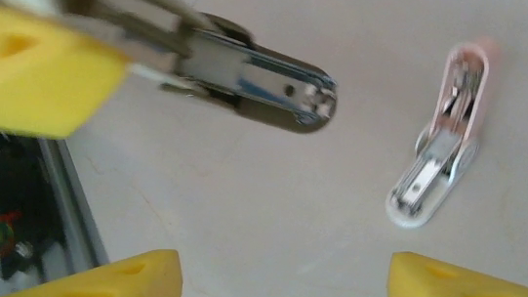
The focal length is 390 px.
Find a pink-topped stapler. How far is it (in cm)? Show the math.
Pixel: (447, 146)
Edge pixels: (428, 125), (477, 147)
Apparent size = √((477 - 428)² + (147 - 125)²) = 54 px
True size ≈ 3.0 cm
Depth = focal length · true size / apparent size = 390 · 3.0 / 54 = 21.7 cm
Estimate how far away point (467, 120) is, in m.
0.21
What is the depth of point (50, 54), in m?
0.07
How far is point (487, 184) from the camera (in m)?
0.22
